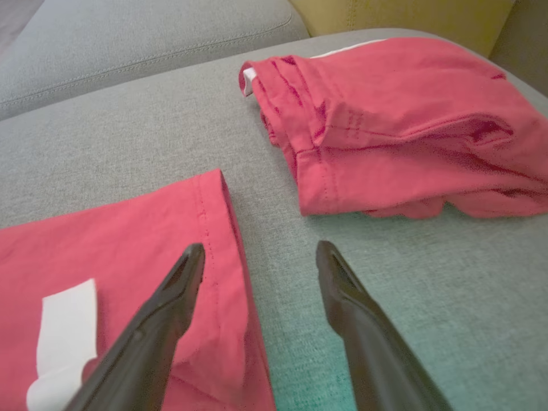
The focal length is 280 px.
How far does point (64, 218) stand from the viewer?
15.5 cm

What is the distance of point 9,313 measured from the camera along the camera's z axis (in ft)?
0.38

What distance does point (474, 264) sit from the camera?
13.8 cm

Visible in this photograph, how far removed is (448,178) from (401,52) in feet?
0.36

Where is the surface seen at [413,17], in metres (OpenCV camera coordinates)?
(0.197, -0.266, 0.424)

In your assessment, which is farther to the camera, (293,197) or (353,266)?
(293,197)

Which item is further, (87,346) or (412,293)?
(412,293)

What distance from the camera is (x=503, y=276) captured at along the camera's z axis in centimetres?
13.4

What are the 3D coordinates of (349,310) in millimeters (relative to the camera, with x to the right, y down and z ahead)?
(21, 29, 76)

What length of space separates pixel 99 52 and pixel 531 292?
54.1 centimetres

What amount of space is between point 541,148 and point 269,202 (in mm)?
132

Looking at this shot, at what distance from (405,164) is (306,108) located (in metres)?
0.05

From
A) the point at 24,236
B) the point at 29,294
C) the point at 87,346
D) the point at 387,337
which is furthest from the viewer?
the point at 24,236

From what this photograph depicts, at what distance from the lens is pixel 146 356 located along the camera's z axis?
0.198 feet

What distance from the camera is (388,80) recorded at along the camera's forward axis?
173 millimetres

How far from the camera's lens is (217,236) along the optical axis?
0.448 feet

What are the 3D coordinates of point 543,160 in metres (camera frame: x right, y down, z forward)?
(0.128, -0.022, 0.139)

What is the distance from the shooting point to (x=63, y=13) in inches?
19.62

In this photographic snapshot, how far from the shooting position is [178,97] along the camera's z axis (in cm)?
24.8

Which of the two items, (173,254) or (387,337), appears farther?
(173,254)

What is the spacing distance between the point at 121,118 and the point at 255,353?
216 millimetres

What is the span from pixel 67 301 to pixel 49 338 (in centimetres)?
1.6

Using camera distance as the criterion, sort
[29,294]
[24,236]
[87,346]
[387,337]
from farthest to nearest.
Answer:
[24,236]
[29,294]
[87,346]
[387,337]
